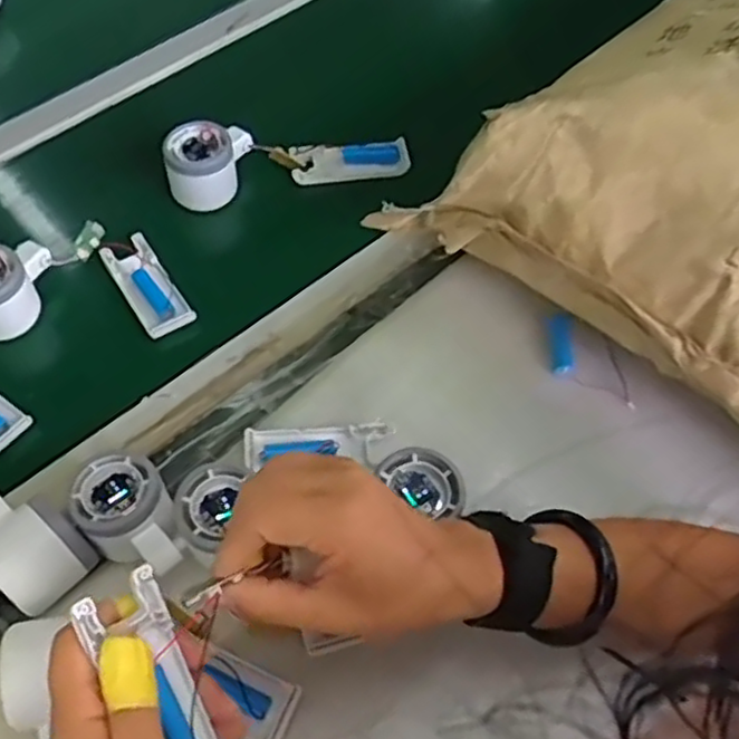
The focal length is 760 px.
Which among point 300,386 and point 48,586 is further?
point 300,386

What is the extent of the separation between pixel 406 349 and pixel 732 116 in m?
0.25

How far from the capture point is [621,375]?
0.57 metres

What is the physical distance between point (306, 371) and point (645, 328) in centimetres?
23.2

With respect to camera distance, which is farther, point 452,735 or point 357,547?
point 452,735

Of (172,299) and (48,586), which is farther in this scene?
(172,299)

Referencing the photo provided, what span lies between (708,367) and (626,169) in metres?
0.13

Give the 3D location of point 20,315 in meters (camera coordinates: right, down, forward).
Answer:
(-0.274, -0.043, 0.577)

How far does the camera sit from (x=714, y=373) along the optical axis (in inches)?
18.66

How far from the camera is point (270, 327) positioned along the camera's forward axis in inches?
23.15

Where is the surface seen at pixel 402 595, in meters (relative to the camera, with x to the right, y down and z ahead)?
(0.014, 0.100, 0.334)

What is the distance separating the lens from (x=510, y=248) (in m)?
0.53

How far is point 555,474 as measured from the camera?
0.57 meters

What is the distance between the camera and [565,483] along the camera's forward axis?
1.848 ft

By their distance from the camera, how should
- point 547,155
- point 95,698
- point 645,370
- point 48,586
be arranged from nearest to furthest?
point 95,698 < point 48,586 < point 547,155 < point 645,370

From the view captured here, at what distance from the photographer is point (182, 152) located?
25.21 inches

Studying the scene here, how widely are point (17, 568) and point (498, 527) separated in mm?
279

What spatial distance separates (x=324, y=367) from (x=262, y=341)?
54 millimetres

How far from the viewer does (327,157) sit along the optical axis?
69.6 cm

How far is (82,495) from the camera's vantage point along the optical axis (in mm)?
453

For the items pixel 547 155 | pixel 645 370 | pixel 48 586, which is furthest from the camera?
pixel 645 370

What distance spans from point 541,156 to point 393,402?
0.650ft

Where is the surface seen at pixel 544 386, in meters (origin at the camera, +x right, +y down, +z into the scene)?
(0.128, 0.014, 0.578)
